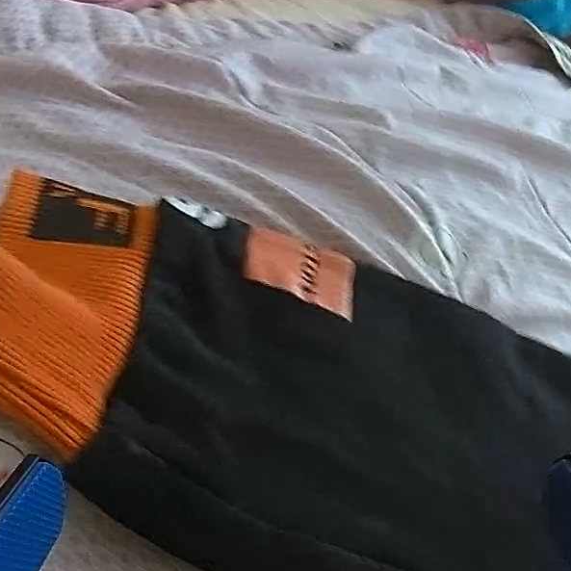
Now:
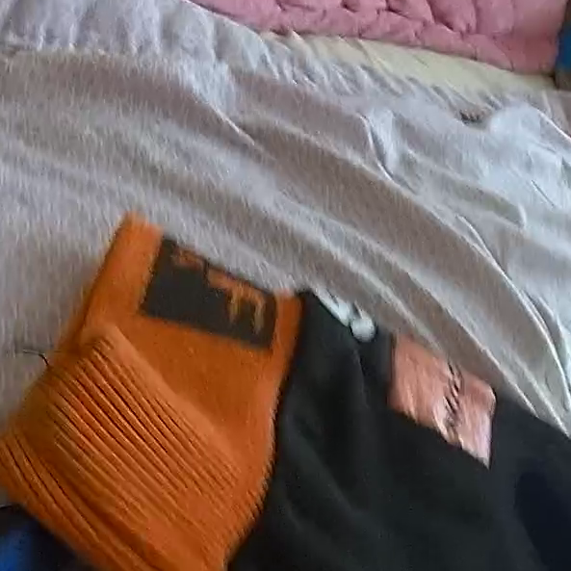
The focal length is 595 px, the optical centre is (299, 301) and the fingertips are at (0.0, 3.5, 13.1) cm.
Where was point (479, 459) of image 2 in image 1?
[339, 314]
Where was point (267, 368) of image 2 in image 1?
[130, 259]
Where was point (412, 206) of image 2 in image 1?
[270, 126]
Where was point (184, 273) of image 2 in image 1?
[60, 203]
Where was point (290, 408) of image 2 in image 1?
[152, 286]
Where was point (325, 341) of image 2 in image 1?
[179, 234]
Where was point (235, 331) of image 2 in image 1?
[102, 238]
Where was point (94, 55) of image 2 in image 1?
out of view
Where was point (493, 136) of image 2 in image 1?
[360, 57]
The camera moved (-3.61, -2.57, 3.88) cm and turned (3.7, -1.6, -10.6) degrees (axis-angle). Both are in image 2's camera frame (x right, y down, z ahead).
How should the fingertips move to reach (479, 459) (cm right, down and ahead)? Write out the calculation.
In image 1: (339, 314)
Lens distortion: too large to triangulate
Depth ≈ 16.5 cm
Right of the camera ≈ 5.3 cm
Down from the camera ≈ 4.7 cm
Offset = (right, down, depth) - fingertips = (5.3, 4.7, 16.5) - (0.0, 3.5, 13.1) = (5.3, 1.2, 3.4) cm
Would closing now pinch that exact spot? no
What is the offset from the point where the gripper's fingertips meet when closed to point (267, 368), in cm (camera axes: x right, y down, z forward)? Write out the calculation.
In image 1: (130, 259)
Lens distortion: small
With the camera's turn undone = (130, 259) rotated by (-3.7, 1.6, 10.6) degrees = (155, 269)
Parallax in x = 155 - 267 = -112 px
Pixels from centre = 155 - 299 = -144 px
Depth = (focal length · move right - pixels from centre · move ahead) / parallax = (595 · (-3.61) - (-144) · 3.88) / (-112) = (-2147.95 - (-558.72)) / (-112) = -1589.23 / (-112) = 14.2 cm
Right of the camera = (x - centre x) · depth / focal length = (267 - 299) · 14.2 / 595 = -0.8 cm
Down from the camera = (y - centre y) · depth / focal length = (368 - 301) · 14.2 / 595 = 1.6 cm
Offset = (right, down, depth) - fingertips = (-0.8, 1.6, 14.2) - (0.0, 3.5, 13.1) = (-0.8, -1.9, 1.1) cm
Would closing now pinch that exact spot? no
